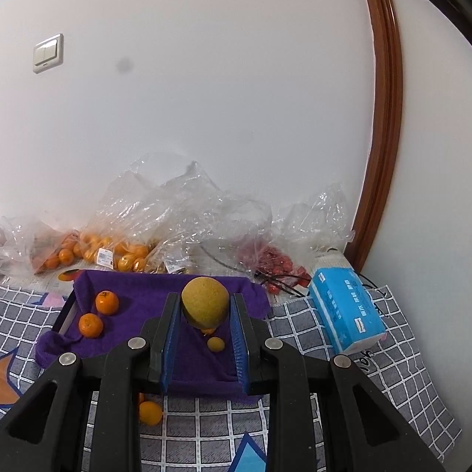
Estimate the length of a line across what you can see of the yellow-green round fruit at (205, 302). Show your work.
Real span: about 2.7 cm
Edge pixels: (205, 276), (205, 329)
Apparent span = 329 - 276 = 53 px
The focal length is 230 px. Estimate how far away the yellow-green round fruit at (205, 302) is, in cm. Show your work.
Depth = focal length * real span / apparent span = 230 * 2.7 / 53 = 11.7 cm
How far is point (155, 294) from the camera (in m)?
0.408
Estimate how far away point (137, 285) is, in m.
0.411
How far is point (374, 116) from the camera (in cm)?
37.8
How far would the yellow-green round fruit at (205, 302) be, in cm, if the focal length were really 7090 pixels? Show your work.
Depth = focal length * real span / apparent span = 7090 * 2.7 / 53 = 361.2 cm
